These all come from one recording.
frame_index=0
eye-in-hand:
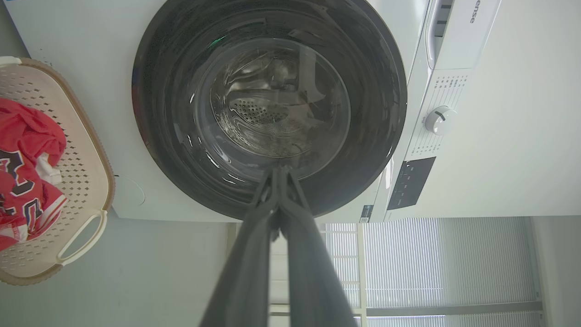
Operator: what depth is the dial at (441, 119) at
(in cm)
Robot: ~44.2 cm
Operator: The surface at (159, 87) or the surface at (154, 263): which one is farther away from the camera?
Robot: The surface at (154, 263)
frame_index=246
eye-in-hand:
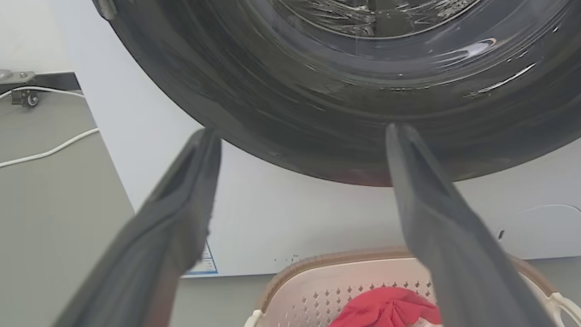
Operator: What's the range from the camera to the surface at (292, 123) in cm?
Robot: ~37.8 cm
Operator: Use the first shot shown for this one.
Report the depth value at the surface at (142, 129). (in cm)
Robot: ~41.3 cm
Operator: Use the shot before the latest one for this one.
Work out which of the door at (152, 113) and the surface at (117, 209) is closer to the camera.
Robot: The door at (152, 113)
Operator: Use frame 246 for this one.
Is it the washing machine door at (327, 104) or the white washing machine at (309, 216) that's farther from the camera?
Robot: The white washing machine
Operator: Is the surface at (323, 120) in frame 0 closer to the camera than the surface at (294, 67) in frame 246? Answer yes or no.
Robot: No
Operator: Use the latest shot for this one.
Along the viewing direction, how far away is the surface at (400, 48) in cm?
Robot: ~39.0 cm
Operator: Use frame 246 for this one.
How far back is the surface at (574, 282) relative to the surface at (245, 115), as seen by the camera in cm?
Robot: ~19.4 cm
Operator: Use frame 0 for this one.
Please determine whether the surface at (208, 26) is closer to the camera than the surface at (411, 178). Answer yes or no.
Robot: Yes
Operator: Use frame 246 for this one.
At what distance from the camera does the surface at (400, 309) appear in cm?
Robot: ~47.6 cm
